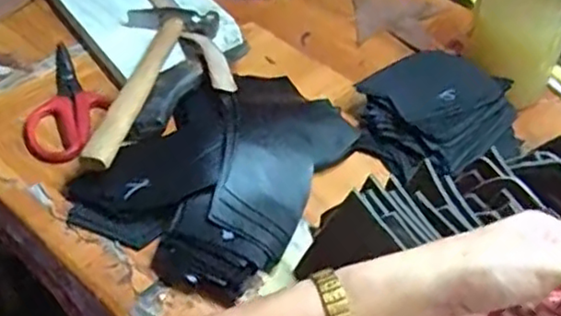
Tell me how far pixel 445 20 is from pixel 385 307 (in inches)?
21.70

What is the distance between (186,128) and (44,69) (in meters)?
0.181

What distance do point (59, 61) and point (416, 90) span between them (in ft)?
1.182

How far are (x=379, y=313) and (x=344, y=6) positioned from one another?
54.4cm

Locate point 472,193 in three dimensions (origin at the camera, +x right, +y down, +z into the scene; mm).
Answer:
(143, 26, 496)

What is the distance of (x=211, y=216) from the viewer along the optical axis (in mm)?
508

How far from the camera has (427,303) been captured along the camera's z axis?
1.132ft

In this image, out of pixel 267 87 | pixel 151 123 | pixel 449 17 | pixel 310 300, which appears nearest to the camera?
pixel 310 300

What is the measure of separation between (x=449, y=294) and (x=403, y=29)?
0.481m

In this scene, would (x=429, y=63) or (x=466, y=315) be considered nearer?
(x=466, y=315)

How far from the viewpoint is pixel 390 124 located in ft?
2.041

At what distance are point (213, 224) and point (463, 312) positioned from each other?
0.217 m

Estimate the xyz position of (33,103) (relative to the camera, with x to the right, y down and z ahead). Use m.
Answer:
(-0.237, -0.052, 0.637)

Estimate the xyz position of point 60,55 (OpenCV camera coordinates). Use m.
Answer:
(-0.227, -0.105, 0.682)

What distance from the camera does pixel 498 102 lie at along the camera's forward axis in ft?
2.127

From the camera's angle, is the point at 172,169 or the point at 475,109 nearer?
the point at 172,169

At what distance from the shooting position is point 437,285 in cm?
34.1

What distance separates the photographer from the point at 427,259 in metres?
0.349

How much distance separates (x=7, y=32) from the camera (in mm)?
742

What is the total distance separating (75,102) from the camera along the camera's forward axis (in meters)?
0.634

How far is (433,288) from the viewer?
0.342m

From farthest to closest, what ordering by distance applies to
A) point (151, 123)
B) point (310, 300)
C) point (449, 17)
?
1. point (449, 17)
2. point (151, 123)
3. point (310, 300)

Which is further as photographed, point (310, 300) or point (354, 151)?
point (354, 151)
